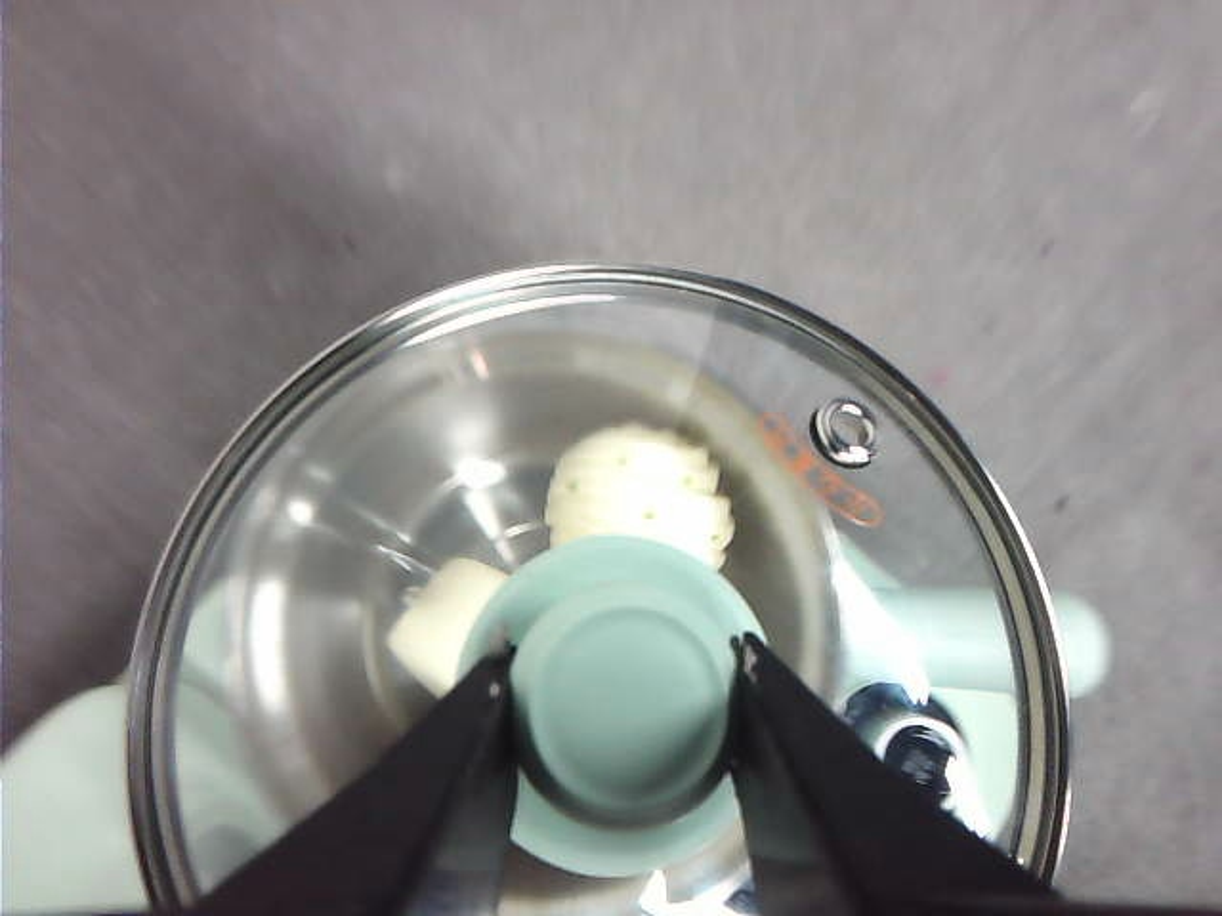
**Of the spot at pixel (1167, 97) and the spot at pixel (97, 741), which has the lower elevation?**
spot at pixel (1167, 97)

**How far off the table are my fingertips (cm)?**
23.9

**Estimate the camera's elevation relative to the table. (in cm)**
36.5

